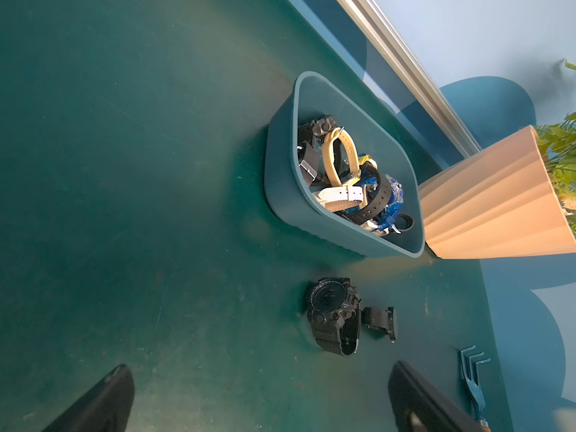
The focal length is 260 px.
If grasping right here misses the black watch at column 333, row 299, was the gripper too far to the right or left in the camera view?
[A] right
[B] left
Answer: B
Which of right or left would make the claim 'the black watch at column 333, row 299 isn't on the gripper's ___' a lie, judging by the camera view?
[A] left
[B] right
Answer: B
